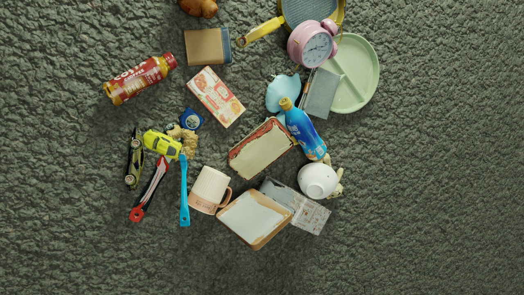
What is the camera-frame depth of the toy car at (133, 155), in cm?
90.3
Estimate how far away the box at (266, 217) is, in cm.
98.2
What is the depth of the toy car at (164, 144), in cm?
89.5
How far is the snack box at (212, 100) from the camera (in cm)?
96.9
